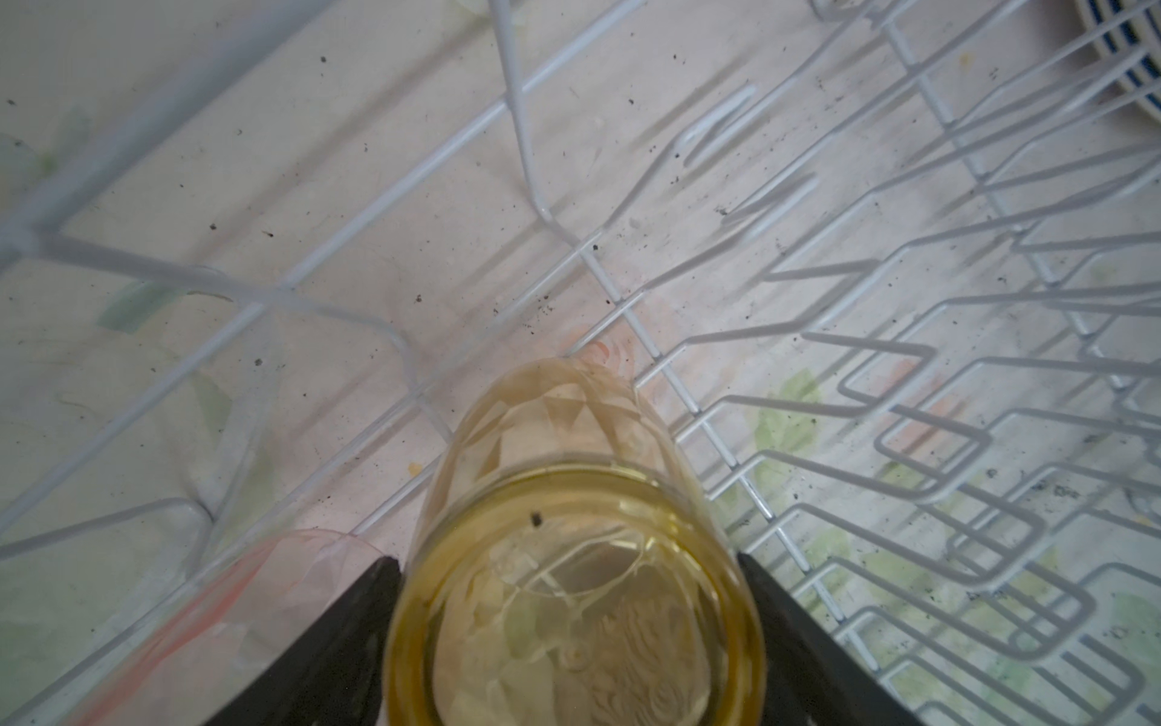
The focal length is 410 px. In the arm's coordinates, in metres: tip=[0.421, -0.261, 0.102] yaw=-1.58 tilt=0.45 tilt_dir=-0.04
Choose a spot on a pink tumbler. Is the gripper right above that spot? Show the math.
Pink tumbler: pixel (251, 598)
Going straight down, the gripper lands at: (562, 585)
Gap right in the image ≈ -0.134 m
Gap up in the image ≈ -0.051 m
Image right, in the arm's axes = (cos(yaw), sin(yaw)) = (cos(-1.58), sin(-1.58)) = (-0.009, -1.000)
Image up, in the arm's axes = (-sin(yaw), cos(yaw)) = (1.000, -0.009)
Move = gap right × image right + gap up × image up = -0.134 × (-0.009, -1.000) + (-0.051) × (1.000, -0.009) = (-0.050, 0.134) m
Target = tip + move = (0.421, -0.261) + (-0.050, 0.134) = (0.371, -0.127) m
Length of the move = √((-0.050)² + 0.134²) = 0.143 m
Lined up (within 0.02 m)? 0.143 ≥ 0.02, so no
